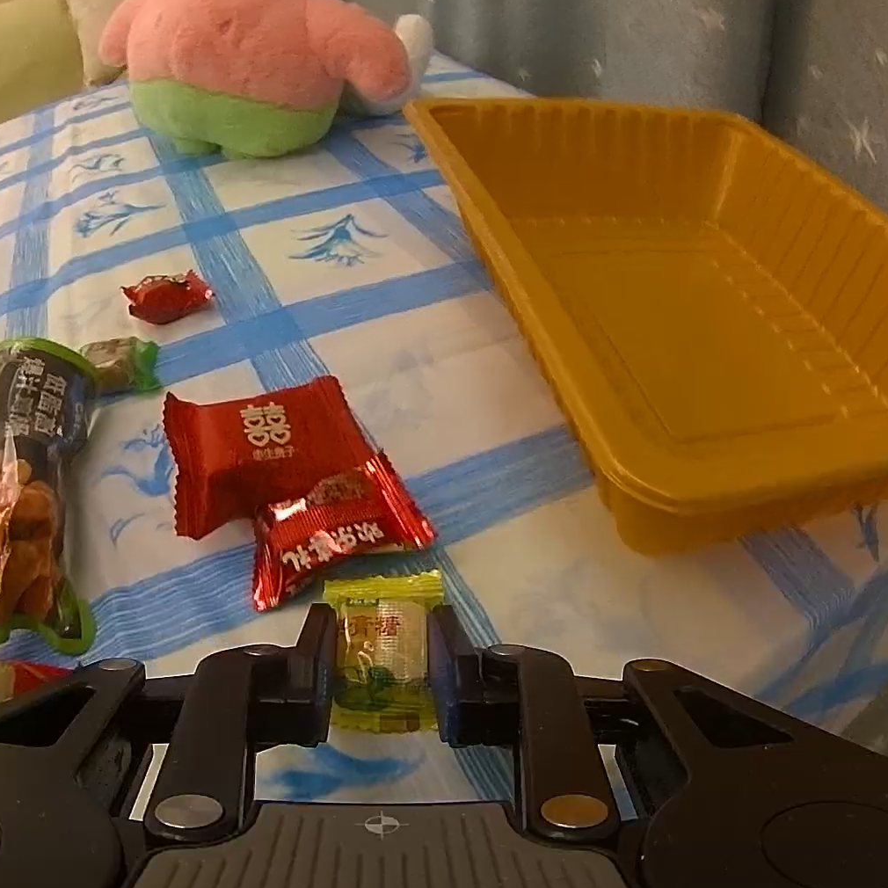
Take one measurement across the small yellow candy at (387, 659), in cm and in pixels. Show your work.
Actual span: about 3.6 cm
Endpoints: (382, 576), (393, 733)
Span in pixels = sqrt((393 - 382)^2 + (733 - 576)^2) = 157 px
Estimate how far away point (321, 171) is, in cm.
39.6
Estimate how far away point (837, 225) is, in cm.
25.0
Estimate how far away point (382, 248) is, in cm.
31.9
